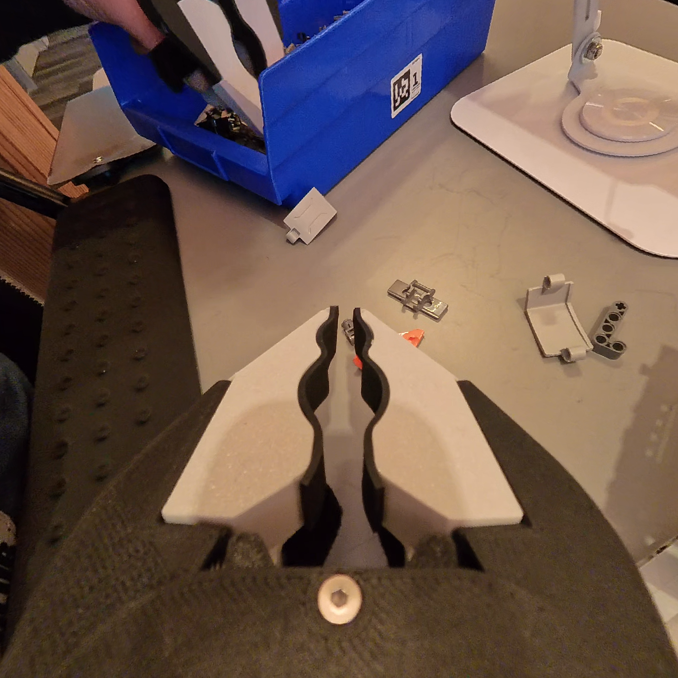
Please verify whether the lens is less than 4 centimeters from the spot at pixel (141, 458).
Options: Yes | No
No

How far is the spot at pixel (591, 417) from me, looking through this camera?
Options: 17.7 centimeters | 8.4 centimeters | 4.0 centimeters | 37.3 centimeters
17.7 centimeters

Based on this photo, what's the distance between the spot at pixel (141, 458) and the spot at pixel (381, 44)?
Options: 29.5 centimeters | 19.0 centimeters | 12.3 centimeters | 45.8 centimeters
29.5 centimeters

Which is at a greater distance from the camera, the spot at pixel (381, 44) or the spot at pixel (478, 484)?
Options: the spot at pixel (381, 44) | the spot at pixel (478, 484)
the spot at pixel (381, 44)

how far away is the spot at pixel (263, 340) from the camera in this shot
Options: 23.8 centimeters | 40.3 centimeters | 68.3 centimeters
23.8 centimeters

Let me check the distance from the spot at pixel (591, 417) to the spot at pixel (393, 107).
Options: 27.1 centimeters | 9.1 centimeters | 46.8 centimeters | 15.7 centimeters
27.1 centimeters

